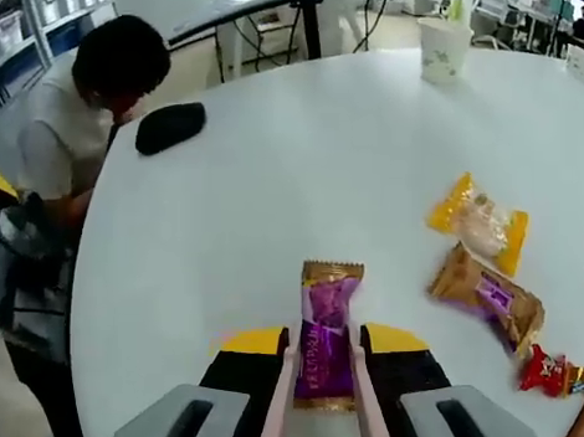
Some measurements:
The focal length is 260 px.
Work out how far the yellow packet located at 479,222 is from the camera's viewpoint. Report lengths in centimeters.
14.7 cm.

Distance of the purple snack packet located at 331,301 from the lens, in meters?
0.143 m.

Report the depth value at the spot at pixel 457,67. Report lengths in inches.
9.8 in.

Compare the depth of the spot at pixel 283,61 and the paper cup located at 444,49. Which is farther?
The spot at pixel 283,61.

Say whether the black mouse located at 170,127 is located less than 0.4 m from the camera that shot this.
Yes.

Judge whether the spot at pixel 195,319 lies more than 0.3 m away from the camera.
No.

